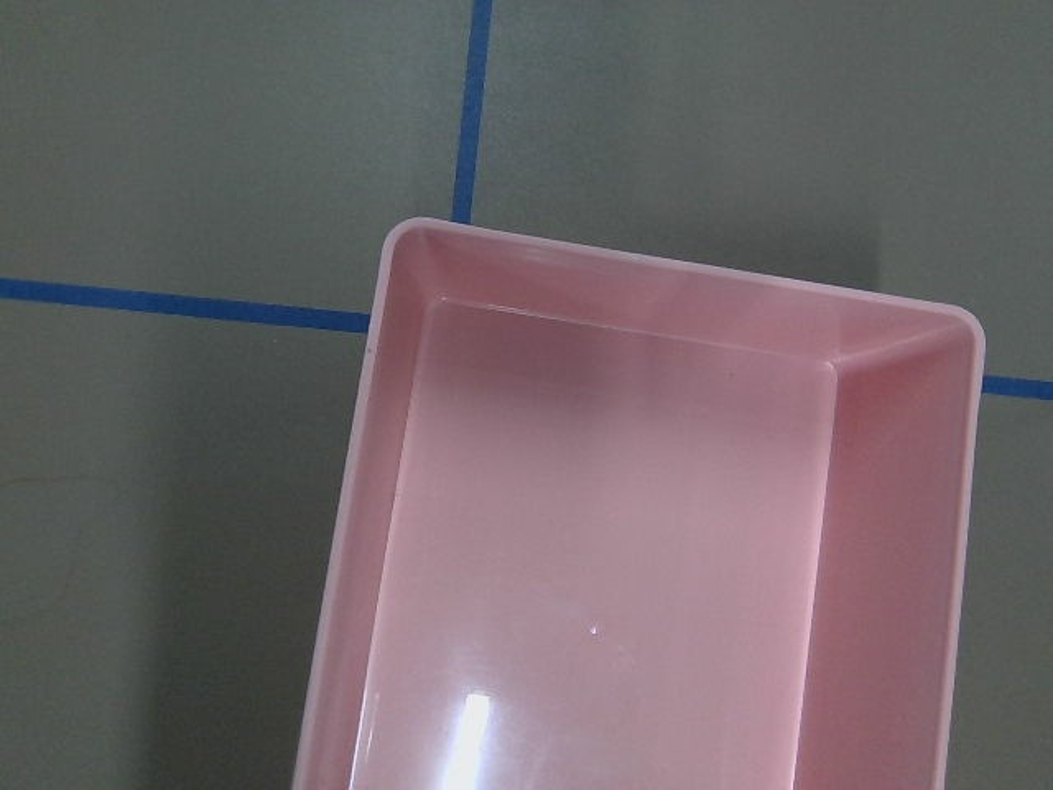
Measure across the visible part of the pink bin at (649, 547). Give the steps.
Real size: about 24.9 cm
Edges: (341, 501), (960, 596)
Size in the image = sqrt((960 - 341)^2 + (596 - 501)^2) = 626 px
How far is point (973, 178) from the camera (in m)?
0.423
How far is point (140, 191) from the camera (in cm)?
38.8
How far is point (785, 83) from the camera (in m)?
0.420
